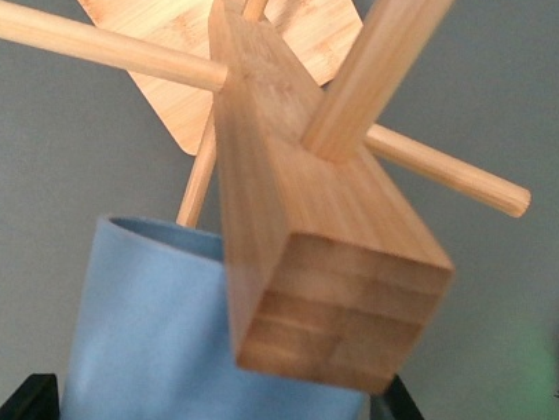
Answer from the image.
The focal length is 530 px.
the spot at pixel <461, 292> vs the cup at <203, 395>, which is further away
the spot at pixel <461, 292>
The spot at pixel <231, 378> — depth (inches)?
4 inches
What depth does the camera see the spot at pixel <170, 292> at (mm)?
105 millimeters
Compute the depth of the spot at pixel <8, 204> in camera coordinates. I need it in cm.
41 centimeters
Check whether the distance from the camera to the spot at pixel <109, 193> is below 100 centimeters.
yes
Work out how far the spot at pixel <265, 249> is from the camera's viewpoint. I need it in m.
0.08 meters
